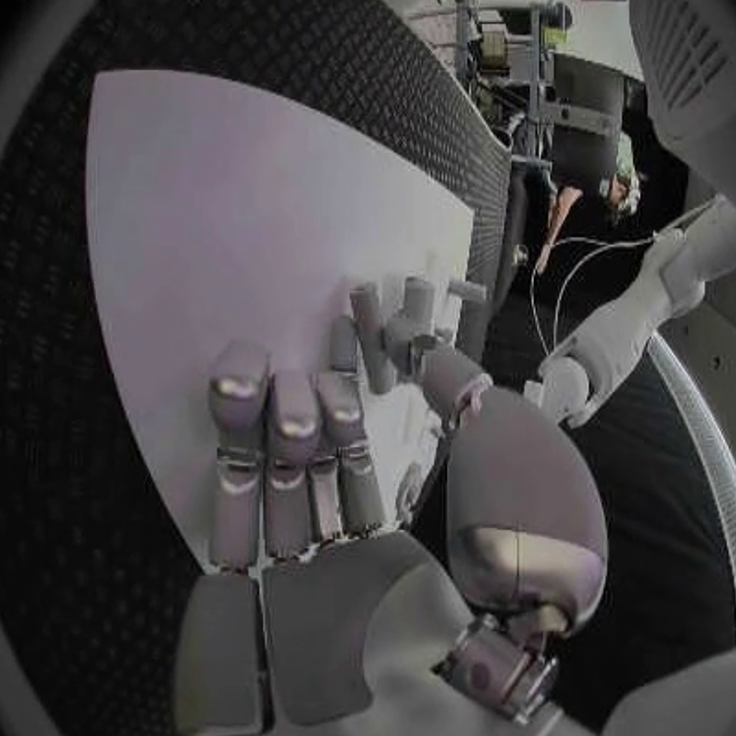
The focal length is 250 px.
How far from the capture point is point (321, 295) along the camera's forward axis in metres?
0.13

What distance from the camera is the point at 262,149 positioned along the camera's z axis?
80mm

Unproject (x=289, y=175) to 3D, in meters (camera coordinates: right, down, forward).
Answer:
(-0.034, -0.066, 0.093)

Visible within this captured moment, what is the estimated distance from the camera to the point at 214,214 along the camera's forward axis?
7.3 cm

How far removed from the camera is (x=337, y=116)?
10.2cm

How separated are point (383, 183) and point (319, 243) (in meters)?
0.06

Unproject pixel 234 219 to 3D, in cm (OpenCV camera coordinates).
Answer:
(-5.0, -4.5, 8.0)

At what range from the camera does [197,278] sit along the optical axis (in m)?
0.07

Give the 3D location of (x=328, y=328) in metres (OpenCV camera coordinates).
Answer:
(-0.022, -0.018, 0.137)

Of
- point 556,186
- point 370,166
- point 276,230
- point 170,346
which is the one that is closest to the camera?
point 170,346

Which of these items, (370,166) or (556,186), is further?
(556,186)

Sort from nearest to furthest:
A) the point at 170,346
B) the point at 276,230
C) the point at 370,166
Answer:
the point at 170,346 < the point at 276,230 < the point at 370,166

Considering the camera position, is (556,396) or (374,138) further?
(556,396)

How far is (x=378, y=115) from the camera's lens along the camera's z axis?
0.405 ft

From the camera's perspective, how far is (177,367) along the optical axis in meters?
0.07

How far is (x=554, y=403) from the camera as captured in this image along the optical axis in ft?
1.13

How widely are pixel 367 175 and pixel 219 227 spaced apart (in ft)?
0.29

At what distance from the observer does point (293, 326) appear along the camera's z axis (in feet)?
0.38

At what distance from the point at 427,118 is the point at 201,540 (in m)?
0.28

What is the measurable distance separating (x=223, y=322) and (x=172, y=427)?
3.7cm

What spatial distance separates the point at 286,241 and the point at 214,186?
0.04 metres

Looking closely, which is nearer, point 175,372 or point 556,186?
point 175,372
